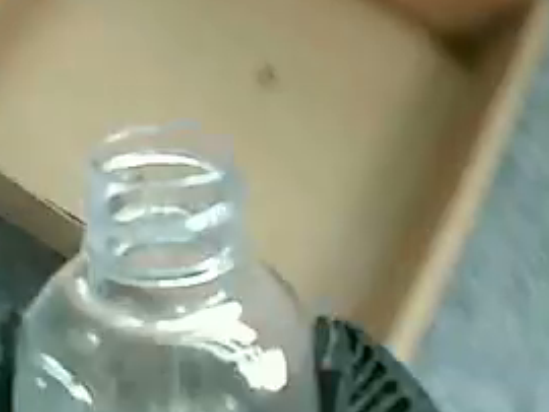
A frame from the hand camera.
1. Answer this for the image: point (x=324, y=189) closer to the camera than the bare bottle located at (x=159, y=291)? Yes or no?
No.
